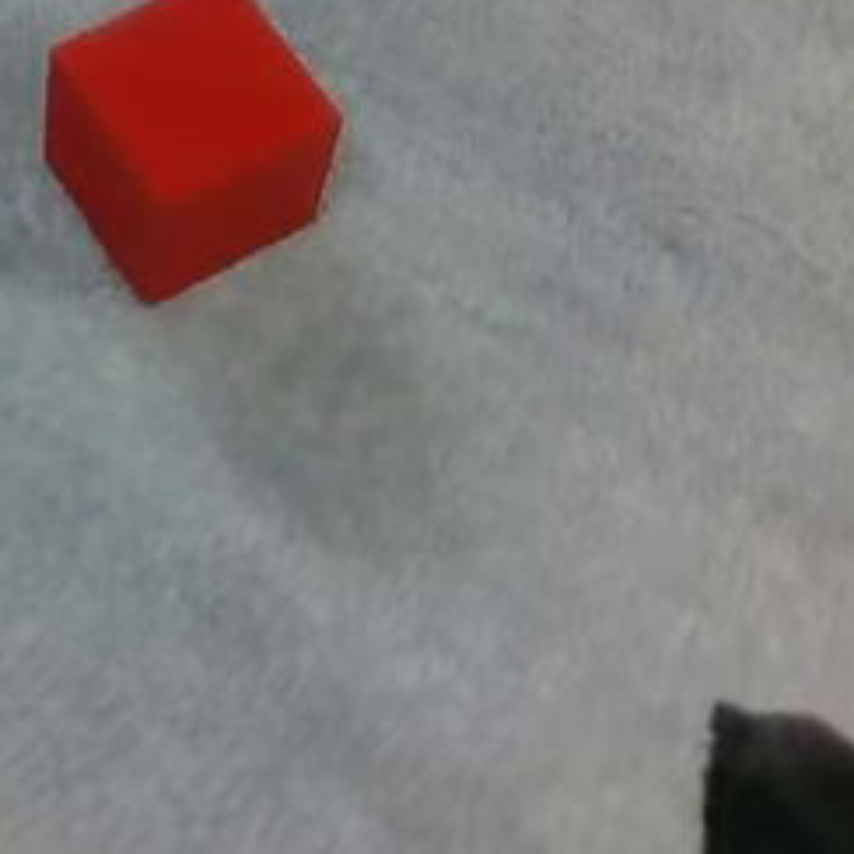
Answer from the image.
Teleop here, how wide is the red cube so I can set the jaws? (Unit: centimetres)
4.9

